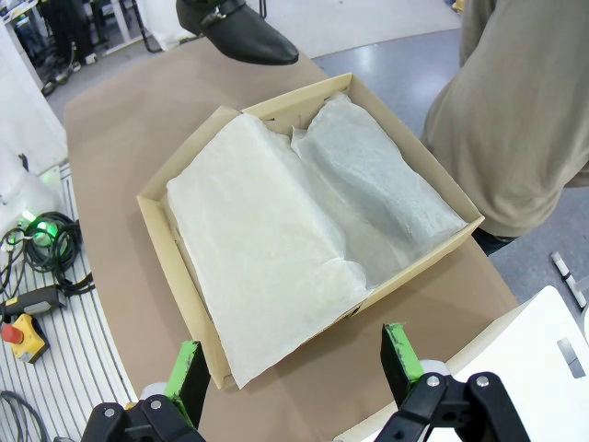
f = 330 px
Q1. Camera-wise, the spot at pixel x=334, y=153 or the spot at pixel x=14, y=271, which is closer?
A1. the spot at pixel x=334, y=153

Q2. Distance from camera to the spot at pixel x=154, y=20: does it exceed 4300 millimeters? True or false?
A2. false

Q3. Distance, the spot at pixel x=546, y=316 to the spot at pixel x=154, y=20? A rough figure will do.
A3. 2702 millimeters

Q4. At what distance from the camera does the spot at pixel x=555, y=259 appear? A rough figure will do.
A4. 1359 millimeters

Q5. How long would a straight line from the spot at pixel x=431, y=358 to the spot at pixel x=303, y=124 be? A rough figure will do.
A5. 440 millimeters

